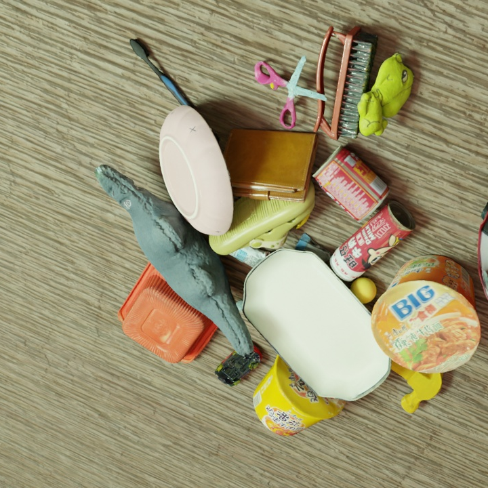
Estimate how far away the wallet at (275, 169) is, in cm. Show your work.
Edges: (223, 153), (315, 153)
Real size parallel to the image plane ≈ 13.0 cm
Apparent size = 315 - 223 = 92 px
Focal length ≈ 620 px
Depth = focal length * real size / apparent size = 620 * 13.0 / 92 = 87.6 cm
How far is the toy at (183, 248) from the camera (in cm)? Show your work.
Edges: (96, 167), (253, 353)
Real size parallel to the image plane ≈ 37.7 cm
Apparent size = sqrt((253 - 96)^2 + (353 - 167)^2) = 243 px
Depth = focal length * real size / apparent size = 620 * 37.7 / 243 = 96.2 cm
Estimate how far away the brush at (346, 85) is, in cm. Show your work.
Edges: (356, 26), (333, 139)
Real size parallel to the image plane ≈ 15.1 cm
Apparent size = sqrt((356 - 333)^2 + (139 - 26)^2) = 115 px
Depth = focal length * real size / apparent size = 620 * 15.1 / 115 = 81.4 cm
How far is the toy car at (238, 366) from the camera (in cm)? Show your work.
Edges: (220, 380), (257, 348)
Real size parallel to the image plane ≈ 8.8 cm
Apparent size = sqrt((257 - 220)^2 + (380 - 348)^2) = 49 px
Depth = focal length * real size / apparent size = 620 * 8.8 / 49 = 111.3 cm
